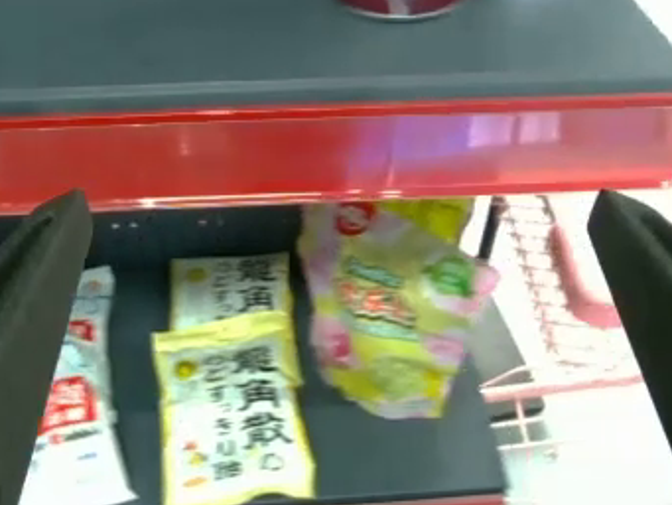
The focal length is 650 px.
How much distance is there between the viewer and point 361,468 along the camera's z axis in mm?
577

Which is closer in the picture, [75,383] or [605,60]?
[605,60]

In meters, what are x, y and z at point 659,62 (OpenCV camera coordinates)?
(0.129, -0.077, 0.269)

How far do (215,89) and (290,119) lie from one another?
3.2 cm

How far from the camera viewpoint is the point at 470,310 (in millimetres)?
496

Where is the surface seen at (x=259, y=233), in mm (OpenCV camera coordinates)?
(-87, -20, 707)

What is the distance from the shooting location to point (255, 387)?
1.957 ft

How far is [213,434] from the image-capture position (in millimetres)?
567

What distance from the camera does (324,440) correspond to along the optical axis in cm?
59.2

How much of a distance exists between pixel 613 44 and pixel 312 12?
131 mm

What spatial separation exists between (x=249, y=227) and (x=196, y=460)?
25.3 cm

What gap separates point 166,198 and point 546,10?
0.629ft

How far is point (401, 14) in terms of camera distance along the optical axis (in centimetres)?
29.1

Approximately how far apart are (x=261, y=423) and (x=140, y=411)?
0.390ft

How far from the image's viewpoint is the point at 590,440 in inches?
45.14

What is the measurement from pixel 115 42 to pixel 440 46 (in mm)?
142

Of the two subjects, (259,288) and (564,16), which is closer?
(564,16)

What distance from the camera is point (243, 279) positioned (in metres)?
0.686

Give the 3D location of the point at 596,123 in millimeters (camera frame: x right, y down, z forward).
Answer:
(100, -50, 259)

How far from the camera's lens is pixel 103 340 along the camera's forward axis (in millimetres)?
638

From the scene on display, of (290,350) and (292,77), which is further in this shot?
(290,350)
